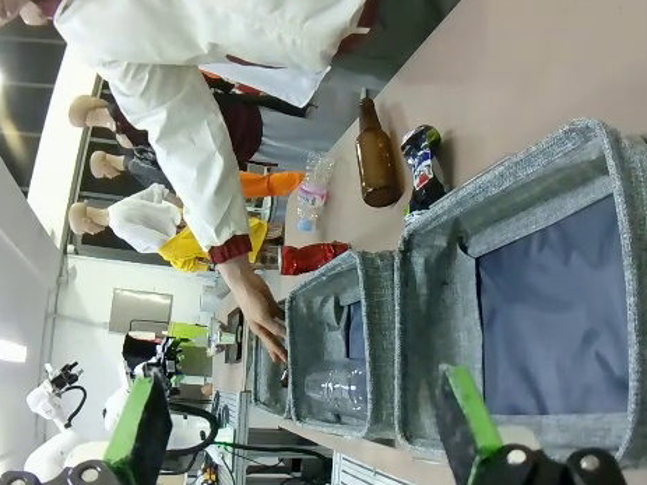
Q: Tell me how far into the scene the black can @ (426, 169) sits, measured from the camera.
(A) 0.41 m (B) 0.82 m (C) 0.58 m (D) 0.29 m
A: C
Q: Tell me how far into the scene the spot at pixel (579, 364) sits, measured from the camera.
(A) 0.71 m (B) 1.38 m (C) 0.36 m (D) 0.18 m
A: C
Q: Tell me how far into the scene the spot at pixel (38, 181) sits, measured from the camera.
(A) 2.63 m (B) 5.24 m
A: B
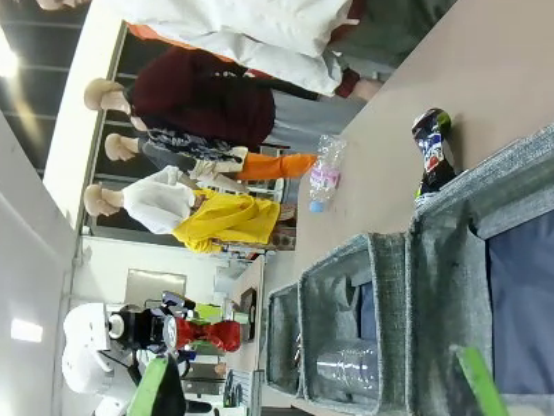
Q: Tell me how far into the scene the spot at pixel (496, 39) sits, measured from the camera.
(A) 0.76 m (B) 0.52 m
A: B
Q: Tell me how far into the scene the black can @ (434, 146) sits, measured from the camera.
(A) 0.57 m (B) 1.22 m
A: A
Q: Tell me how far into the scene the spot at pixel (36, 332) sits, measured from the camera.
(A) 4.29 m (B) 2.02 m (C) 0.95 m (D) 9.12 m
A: A
